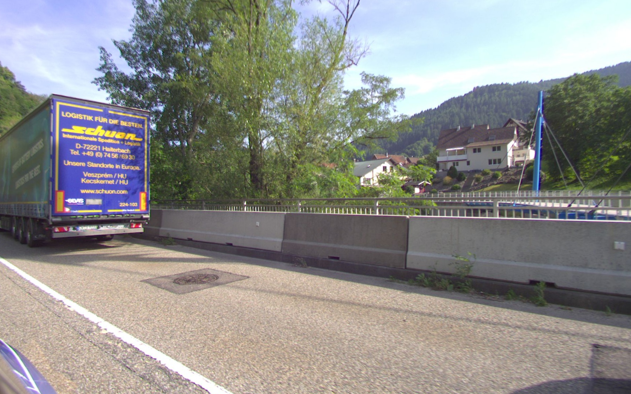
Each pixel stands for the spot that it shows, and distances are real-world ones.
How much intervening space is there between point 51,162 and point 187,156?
175 inches

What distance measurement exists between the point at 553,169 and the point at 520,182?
860 cm

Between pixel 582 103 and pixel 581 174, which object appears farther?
pixel 581 174

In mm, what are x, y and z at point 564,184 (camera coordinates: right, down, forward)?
(43270, -2154, 63044)

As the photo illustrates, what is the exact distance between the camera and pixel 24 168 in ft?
35.6

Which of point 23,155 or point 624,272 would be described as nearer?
point 624,272

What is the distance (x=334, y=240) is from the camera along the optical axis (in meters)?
7.20

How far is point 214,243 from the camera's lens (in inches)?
383

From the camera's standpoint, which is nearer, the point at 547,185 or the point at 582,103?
the point at 582,103

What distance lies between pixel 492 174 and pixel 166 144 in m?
79.9

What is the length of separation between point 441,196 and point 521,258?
2271 mm

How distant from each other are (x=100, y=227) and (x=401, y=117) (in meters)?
11.9

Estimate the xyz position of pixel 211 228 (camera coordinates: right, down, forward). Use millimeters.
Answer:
(-2991, 881, 10003)

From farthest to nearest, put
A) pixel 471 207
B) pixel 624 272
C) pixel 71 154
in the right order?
pixel 71 154 → pixel 471 207 → pixel 624 272

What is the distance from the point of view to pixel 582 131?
54.5 metres

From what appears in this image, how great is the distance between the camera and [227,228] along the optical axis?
31.1 ft

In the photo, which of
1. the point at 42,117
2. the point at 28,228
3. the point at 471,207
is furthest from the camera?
the point at 28,228

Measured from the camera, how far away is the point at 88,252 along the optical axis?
939cm

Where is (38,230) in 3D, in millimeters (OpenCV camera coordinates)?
(-7752, 895, 9587)

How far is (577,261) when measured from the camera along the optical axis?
191 inches

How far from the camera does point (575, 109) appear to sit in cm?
5601

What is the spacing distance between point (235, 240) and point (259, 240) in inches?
39.5

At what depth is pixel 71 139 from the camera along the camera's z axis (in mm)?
8117
